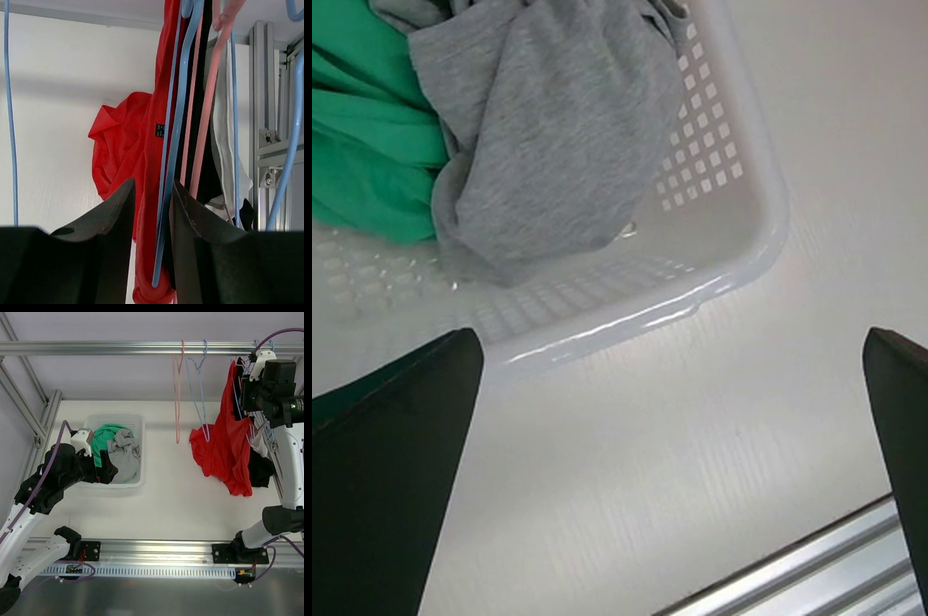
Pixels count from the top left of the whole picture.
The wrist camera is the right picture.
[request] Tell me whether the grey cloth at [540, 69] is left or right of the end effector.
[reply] Left.
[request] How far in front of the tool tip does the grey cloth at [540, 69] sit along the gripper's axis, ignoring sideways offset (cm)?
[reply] 16.0 centimetres.
